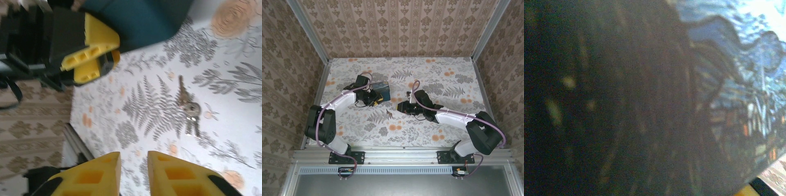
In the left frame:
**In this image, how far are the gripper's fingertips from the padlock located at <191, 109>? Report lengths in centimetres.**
Around 12 cm to the padlock located at <191, 109>.

